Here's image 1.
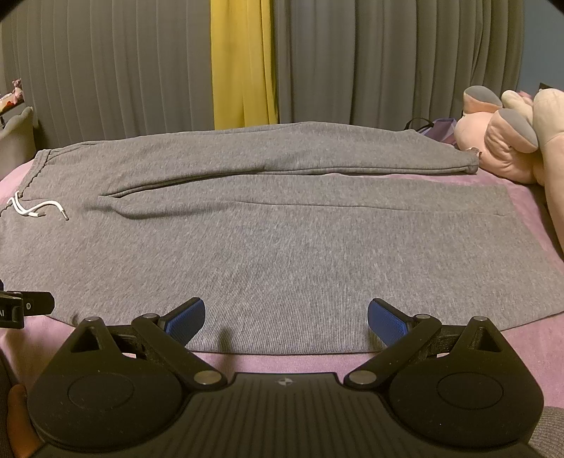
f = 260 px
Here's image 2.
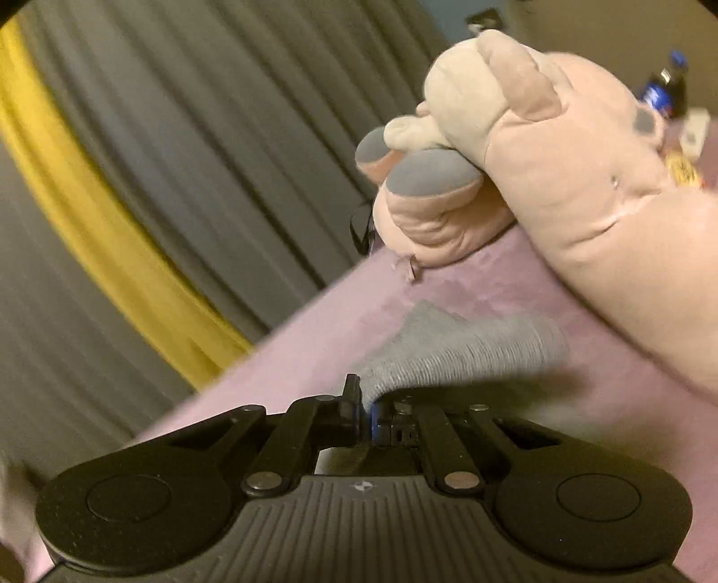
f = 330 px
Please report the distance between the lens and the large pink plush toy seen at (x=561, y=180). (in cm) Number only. 22.2
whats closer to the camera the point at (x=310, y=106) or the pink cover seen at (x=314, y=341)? pink cover seen at (x=314, y=341)
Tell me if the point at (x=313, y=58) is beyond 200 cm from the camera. No.
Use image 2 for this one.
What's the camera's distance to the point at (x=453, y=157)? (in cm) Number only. 36.1
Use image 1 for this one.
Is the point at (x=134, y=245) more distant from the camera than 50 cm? No.
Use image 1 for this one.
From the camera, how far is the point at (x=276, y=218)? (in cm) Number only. 31.8
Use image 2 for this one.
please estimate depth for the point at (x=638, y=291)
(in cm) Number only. 18.7
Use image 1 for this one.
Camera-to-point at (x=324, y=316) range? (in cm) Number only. 21.4
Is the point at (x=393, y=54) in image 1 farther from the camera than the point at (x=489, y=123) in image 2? Yes.
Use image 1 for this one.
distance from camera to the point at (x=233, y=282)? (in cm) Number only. 24.6
